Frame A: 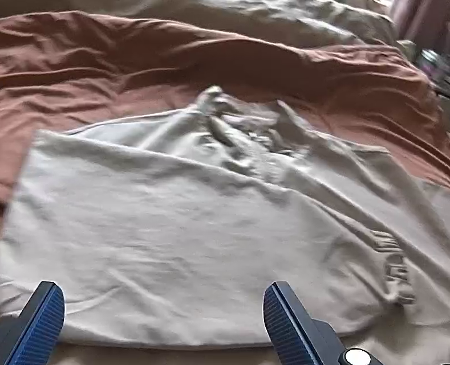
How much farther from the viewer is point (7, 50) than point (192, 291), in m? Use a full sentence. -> How much farther point (7, 50) is than point (192, 291) from the camera: 0.240 m.
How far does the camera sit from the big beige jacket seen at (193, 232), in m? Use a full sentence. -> From the viewpoint of this photo, the big beige jacket seen at (193, 232) is 0.351 m away.
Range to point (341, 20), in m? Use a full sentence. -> The z-distance from the camera to point (341, 20) is 0.915 m.
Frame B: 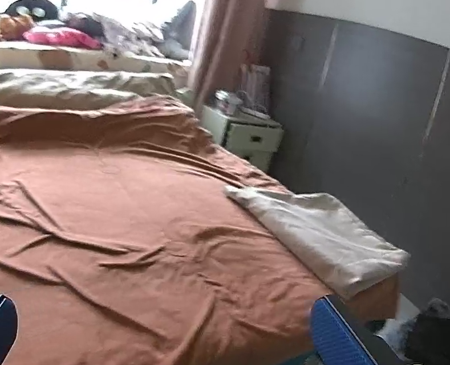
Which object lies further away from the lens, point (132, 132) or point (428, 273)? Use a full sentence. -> As for point (132, 132) and point (428, 273), the farther away is point (428, 273).
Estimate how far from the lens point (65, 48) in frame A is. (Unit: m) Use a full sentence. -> The depth of point (65, 48) in frame A is 0.579 m.
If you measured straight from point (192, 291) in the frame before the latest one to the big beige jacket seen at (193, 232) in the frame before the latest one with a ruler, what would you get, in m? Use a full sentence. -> As the crow flies, point (192, 291) in the frame before the latest one to the big beige jacket seen at (193, 232) in the frame before the latest one is 0.071 m.
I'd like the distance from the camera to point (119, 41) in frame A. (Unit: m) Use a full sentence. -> The distance from the camera to point (119, 41) in frame A comes out to 0.605 m.
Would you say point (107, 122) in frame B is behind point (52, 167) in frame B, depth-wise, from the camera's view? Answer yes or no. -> Yes.
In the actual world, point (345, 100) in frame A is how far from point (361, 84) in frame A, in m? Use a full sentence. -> The estimated distance from point (361, 84) in frame A to point (345, 100) in frame A is 0.067 m.
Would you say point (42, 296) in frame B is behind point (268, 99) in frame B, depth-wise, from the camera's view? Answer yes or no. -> No.
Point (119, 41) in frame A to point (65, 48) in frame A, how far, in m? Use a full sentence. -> A string stretched from point (119, 41) in frame A to point (65, 48) in frame A would measure 0.105 m.
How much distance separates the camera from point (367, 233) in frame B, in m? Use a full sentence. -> Relative to the camera, point (367, 233) in frame B sits at a depth of 0.863 m.
